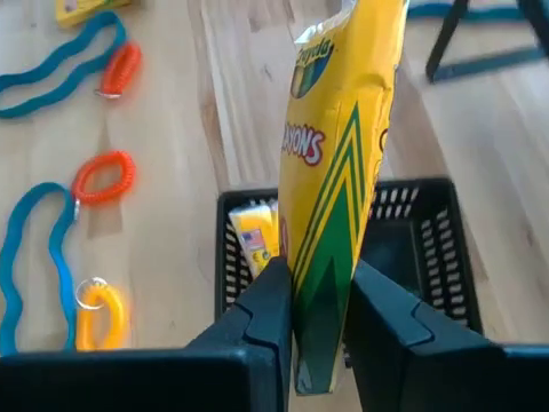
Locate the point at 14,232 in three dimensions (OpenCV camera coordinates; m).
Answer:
(-0.219, 0.023, 0.316)

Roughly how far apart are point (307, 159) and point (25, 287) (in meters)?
0.31

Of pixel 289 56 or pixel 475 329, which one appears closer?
pixel 475 329

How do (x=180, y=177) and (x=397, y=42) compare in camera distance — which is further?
(x=180, y=177)

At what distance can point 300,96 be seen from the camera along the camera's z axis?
95 mm

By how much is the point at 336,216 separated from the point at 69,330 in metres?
0.28

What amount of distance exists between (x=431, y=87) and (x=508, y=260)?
155mm

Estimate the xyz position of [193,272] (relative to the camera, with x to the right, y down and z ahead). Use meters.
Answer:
(-0.062, 0.052, 0.290)

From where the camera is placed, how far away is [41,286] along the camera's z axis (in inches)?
11.88

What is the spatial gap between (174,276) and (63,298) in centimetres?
8.6

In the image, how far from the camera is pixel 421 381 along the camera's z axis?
5.4cm

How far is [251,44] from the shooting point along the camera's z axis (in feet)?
1.15

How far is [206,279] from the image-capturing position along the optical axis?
11.31 inches

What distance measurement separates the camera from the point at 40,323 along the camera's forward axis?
0.29 meters

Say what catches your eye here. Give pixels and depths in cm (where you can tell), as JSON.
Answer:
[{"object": "black mesh basket", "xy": [432, 275]}, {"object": "yellow crayon packet", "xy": [335, 172], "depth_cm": 7.8}]

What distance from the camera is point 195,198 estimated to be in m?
0.31

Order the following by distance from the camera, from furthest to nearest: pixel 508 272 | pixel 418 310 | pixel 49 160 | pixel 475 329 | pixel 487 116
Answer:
pixel 49 160
pixel 487 116
pixel 508 272
pixel 475 329
pixel 418 310

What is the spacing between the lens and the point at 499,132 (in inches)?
11.60
